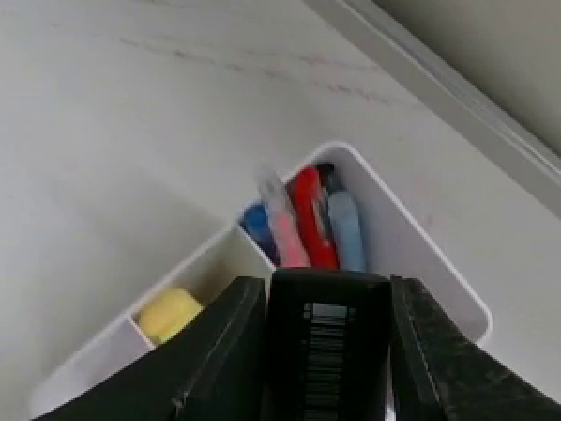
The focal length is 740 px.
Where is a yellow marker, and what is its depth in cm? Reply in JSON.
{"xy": [169, 312], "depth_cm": 29.0}
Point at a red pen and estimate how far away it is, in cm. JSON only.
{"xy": [306, 192], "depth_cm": 28.6}
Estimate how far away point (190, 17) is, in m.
0.442
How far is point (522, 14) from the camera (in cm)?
44.3
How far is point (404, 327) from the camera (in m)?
0.111
